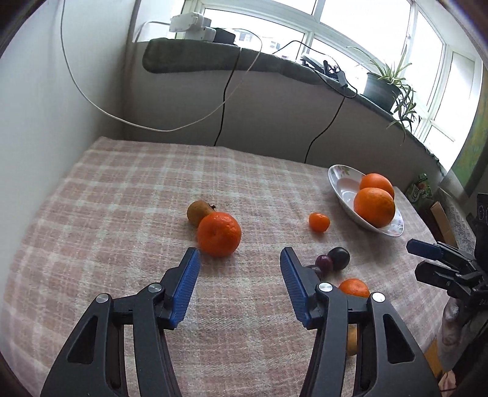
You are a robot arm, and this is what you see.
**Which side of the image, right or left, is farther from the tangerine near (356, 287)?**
Left.

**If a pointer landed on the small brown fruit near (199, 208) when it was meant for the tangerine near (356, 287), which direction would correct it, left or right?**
Right.

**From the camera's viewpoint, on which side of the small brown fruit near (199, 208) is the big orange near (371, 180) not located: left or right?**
Left.

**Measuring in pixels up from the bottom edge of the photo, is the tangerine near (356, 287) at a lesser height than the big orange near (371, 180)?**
Yes.

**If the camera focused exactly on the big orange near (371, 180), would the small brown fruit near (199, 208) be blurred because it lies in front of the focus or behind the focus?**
In front of the focus.

